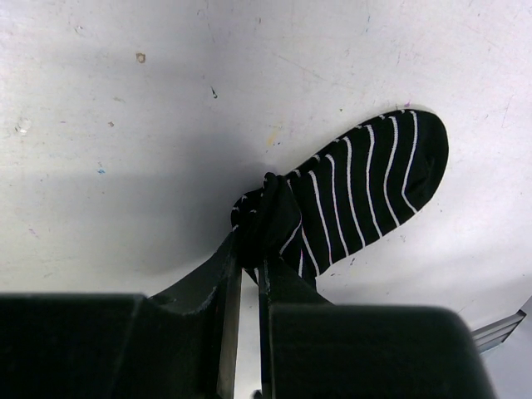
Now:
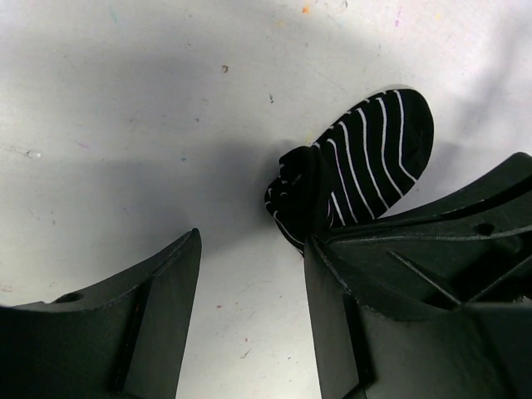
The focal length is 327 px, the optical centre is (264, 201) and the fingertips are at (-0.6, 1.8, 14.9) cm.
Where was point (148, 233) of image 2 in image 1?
[66, 255]
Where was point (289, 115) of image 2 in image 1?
[242, 112]
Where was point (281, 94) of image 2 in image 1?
[228, 86]
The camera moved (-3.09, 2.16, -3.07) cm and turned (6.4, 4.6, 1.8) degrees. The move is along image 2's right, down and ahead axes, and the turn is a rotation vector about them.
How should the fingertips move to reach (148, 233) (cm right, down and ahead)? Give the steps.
In image 1: (66, 255)
Lens distortion: small
Corrected for the turn = (66, 255) rotated by (-6.4, -4.6, -1.8) degrees = (25, 305)
Parallax in x = 25 - 148 = -123 px
Pixels from centre = 25 - 264 = -239 px
Depth = (focal length * move right - pixels from centre * move ahead) / parallax = (327 * (-3.09) - (-239) * (-3.07)) / (-123) = (-1010.43 - 733.73) / (-123) = -1744.16 / (-123) = 14.2 cm
Right of the camera = (x - centre x) * depth / focal length = (148 - 264) * 14.2 / 327 = -5.0 cm
Down from the camera = (y - centre y) * depth / focal length = (233 - 201) * 14.2 / 327 = 1.4 cm
Offset = (right, down, depth) - fingertips = (-5.0, 1.4, 14.2) - (-0.6, 1.8, 14.9) = (-4.4, -0.4, -0.7) cm
If I closed now, would that point be between the fingertips? maybe
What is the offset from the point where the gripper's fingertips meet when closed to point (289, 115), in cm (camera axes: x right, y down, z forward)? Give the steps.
In image 1: (242, 112)
Lens distortion: small
Corrected for the turn = (242, 112) rotated by (-6.4, -4.6, -1.8) degrees = (214, 151)
Parallax in x = 214 - 289 = -75 px
Pixels from centre = 214 - 264 = -50 px
Depth = (focal length * move right - pixels from centre * move ahead) / parallax = (327 * (-3.09) - (-50) * (-3.07)) / (-75) = (-1010.43 - 153.5) / (-75) = -1163.93 / (-75) = 15.5 cm
Right of the camera = (x - centre x) * depth / focal length = (289 - 264) * 15.5 / 327 = 1.2 cm
Down from the camera = (y - centre y) * depth / focal length = (115 - 201) * 15.5 / 327 = -4.1 cm
Offset = (right, down, depth) - fingertips = (1.2, -4.1, 15.5) - (-0.6, 1.8, 14.9) = (1.8, -5.9, 0.6) cm
If I closed now, would that point be between the fingertips? no
